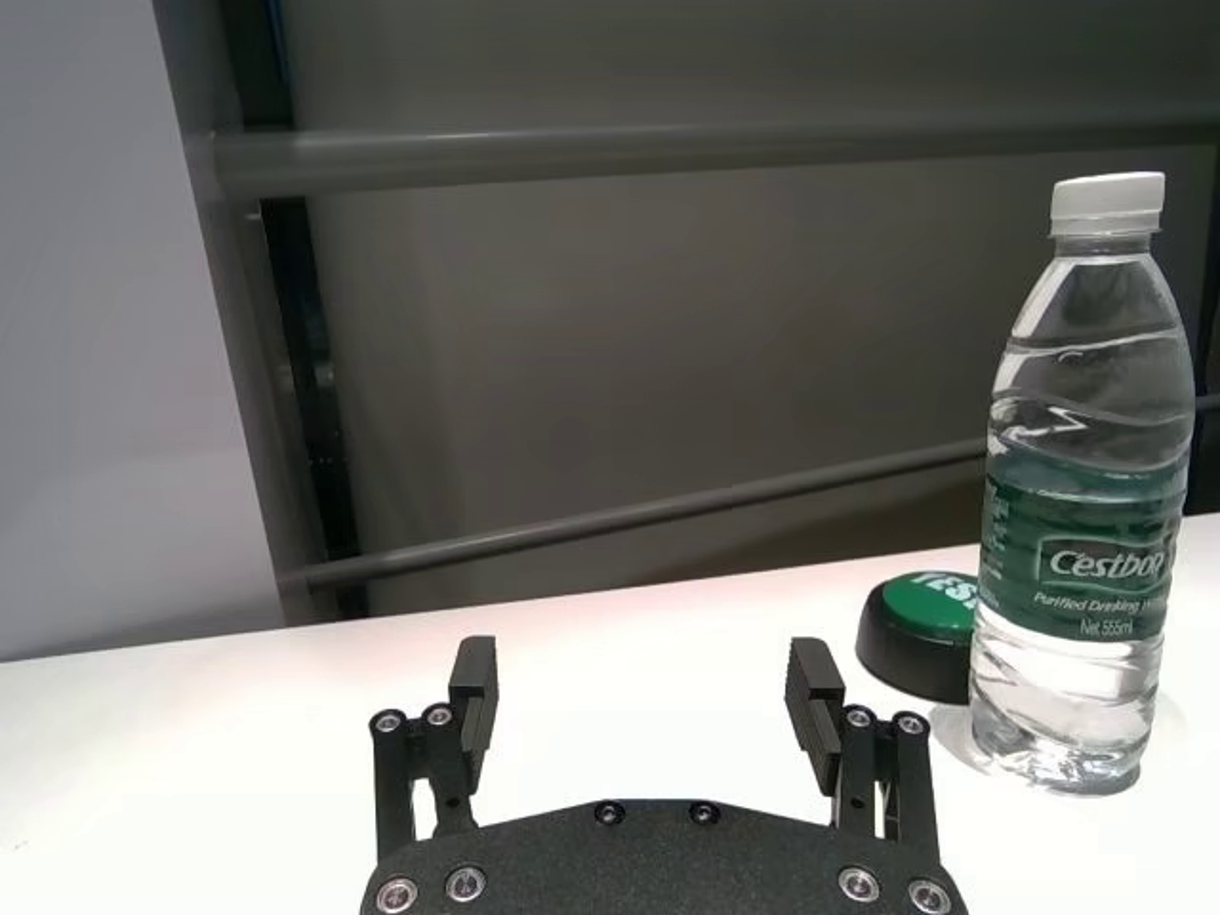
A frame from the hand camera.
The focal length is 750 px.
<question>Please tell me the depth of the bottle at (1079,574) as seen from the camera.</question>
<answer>25.2 centimeters.</answer>
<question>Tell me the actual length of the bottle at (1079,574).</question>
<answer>That's around 21.6 centimeters.</answer>
